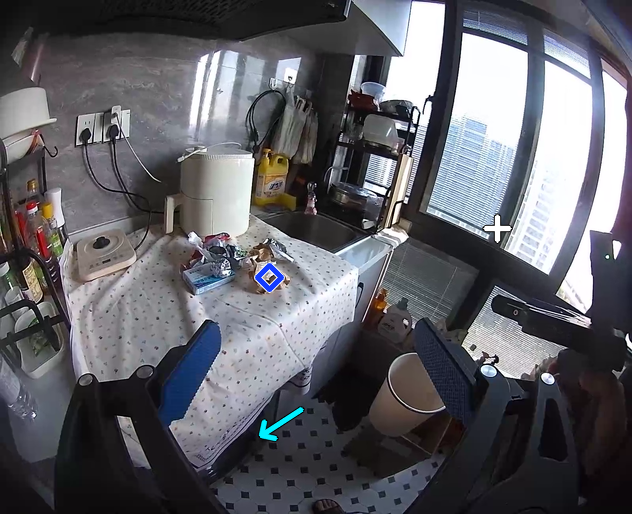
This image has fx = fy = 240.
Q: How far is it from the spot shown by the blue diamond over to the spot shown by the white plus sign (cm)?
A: 98.4
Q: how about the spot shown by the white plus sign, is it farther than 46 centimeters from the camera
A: Yep
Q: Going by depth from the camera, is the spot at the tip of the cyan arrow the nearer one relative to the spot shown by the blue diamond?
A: Nope
